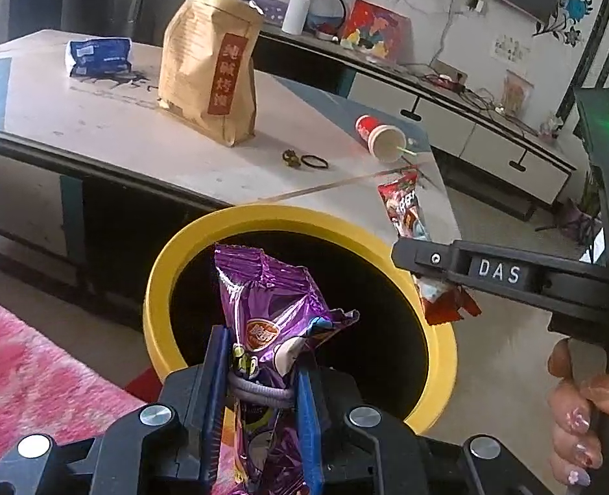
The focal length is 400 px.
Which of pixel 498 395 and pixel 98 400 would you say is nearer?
pixel 98 400

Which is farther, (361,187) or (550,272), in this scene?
(361,187)

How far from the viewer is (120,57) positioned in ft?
2.597

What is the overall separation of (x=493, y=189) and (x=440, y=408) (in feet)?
6.456

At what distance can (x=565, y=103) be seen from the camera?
6.172ft

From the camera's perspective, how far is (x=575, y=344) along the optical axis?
0.496 feet

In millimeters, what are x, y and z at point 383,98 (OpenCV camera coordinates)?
(381, -690, 1748)

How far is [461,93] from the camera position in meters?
1.862

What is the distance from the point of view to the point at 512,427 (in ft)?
3.201

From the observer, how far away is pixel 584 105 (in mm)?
136

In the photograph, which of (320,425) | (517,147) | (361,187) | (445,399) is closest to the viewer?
(320,425)

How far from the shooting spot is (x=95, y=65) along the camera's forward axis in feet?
2.497

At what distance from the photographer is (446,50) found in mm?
1887

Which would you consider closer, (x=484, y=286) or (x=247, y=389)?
(x=247, y=389)

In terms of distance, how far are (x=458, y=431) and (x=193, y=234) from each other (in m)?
0.913

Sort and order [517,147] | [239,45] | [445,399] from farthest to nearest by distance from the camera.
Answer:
[517,147] > [239,45] > [445,399]

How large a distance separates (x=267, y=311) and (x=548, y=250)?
2.236m

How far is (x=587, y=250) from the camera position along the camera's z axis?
2.015m

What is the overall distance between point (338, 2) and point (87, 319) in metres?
1.907

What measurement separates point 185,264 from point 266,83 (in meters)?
0.804

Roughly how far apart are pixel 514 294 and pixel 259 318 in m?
0.099

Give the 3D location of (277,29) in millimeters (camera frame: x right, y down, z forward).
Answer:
(-107, -1064, 1742)

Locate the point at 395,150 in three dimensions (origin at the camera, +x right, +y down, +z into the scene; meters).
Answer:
(0.193, -0.202, 0.805)
